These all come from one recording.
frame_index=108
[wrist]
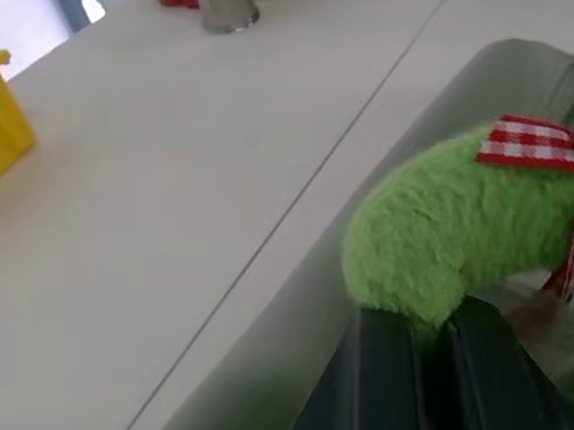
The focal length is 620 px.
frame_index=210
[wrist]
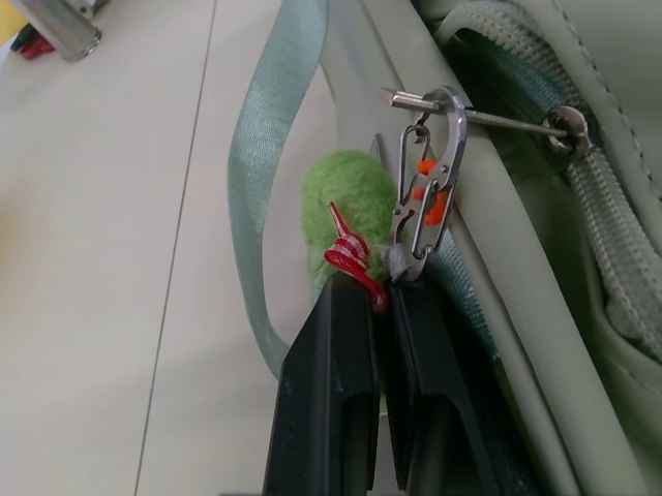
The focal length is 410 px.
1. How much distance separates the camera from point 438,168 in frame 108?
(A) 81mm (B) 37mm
(A)
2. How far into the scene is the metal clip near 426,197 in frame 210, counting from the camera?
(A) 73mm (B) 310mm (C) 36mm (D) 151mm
(A)
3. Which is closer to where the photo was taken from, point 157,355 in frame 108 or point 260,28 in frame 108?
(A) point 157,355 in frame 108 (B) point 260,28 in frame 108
(A)
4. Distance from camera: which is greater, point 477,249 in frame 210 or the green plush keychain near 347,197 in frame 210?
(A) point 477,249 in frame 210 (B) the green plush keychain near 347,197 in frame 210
(B)
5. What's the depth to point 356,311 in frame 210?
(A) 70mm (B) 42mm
(A)
